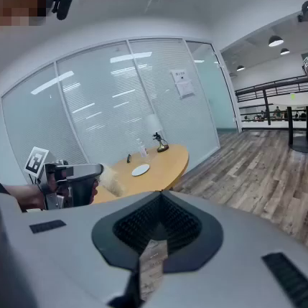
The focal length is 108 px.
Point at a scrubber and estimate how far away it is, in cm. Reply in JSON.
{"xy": [110, 186], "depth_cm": 18.3}
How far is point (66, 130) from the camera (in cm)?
110.3
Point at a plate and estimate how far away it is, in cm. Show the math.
Location: (140, 169)
Opposite edges: (131, 175), (149, 165)
Size in pixels = sqrt((149 - 131)^2 + (175 - 165)^2) = 21 px
Actual size ≈ 15.9 cm
Depth = focal length * actual size / size in pixels = 108 * 15.9 / 21 = 81.8 cm
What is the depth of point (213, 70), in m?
2.200
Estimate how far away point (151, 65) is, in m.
1.515
